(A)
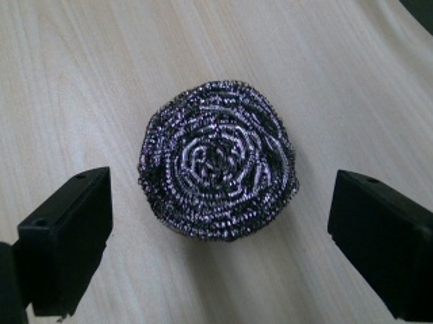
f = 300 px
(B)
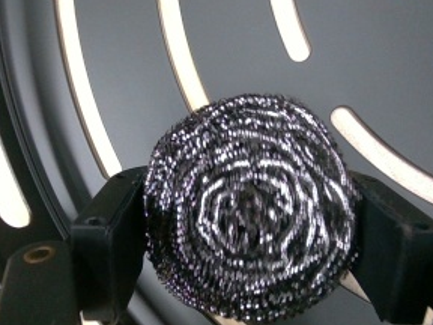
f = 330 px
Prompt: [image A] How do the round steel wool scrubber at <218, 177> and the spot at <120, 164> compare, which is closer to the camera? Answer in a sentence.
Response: Weighing the round steel wool scrubber at <218, 177> against the spot at <120, 164> for camera distance, the nearer is the round steel wool scrubber at <218, 177>.

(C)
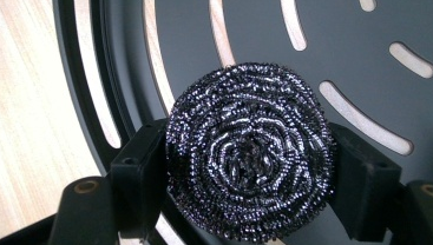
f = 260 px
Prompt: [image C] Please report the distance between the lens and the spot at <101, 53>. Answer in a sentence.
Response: The spot at <101, 53> has a depth from the camera of 0.153 m.

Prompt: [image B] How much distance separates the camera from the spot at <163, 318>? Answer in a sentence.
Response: The spot at <163, 318> has a depth from the camera of 0.123 m.

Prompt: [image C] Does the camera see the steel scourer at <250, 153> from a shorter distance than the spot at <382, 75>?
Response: yes

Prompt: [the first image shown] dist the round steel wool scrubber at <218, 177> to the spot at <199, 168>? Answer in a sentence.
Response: The distance of the round steel wool scrubber at <218, 177> from the spot at <199, 168> is about 0.007 m.

